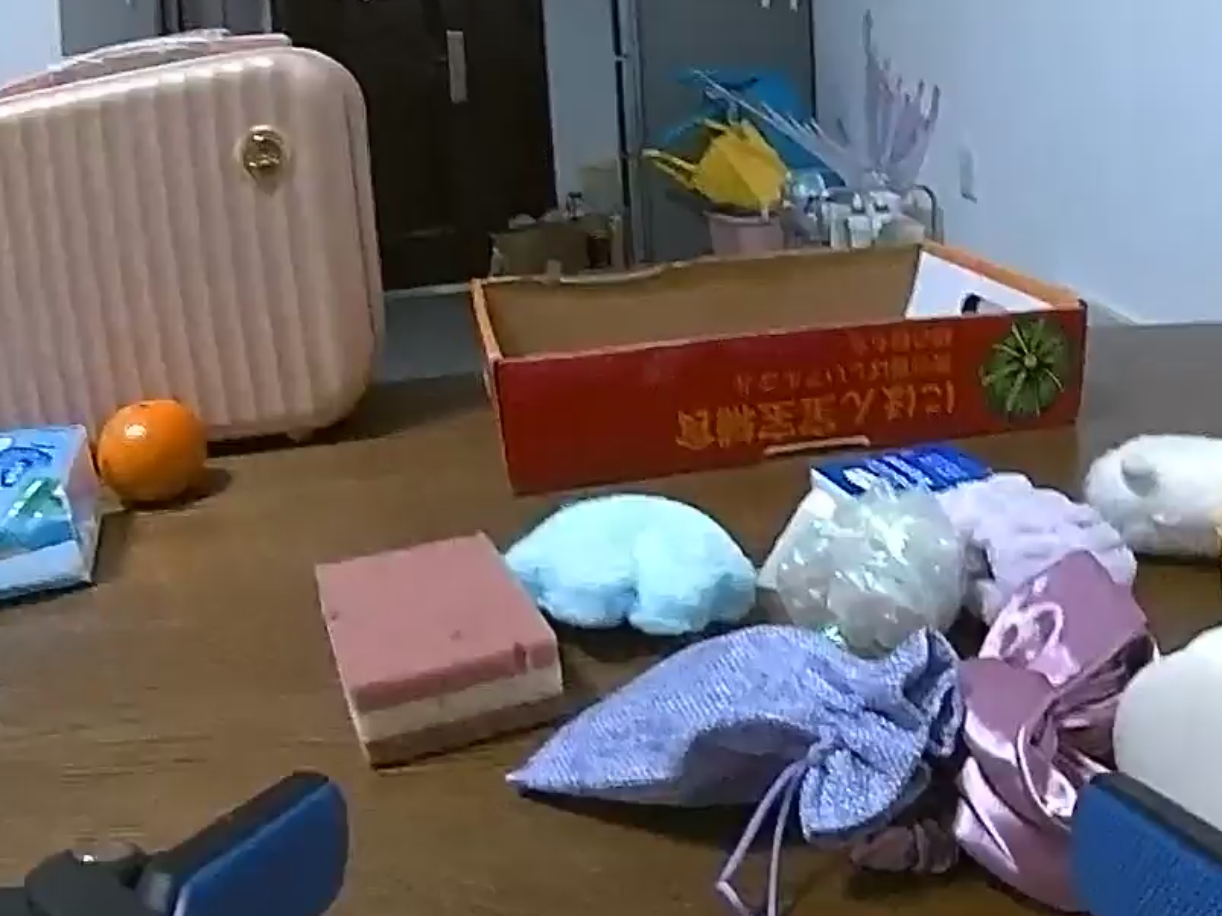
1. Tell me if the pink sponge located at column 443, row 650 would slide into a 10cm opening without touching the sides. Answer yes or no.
Yes.
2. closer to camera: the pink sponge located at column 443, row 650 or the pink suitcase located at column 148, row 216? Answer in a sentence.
It's the pink sponge.
